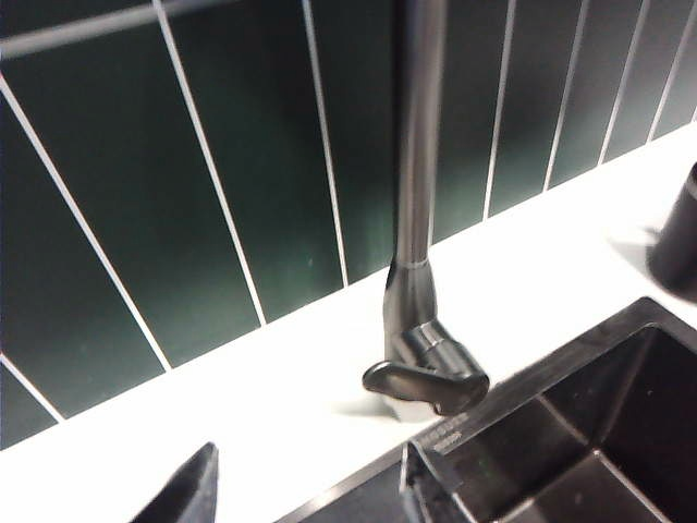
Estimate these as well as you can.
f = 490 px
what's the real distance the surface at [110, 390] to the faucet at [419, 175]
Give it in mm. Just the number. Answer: 272
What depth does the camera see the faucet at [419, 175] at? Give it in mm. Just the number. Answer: 275
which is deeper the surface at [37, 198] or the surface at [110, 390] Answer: surface at [110, 390]
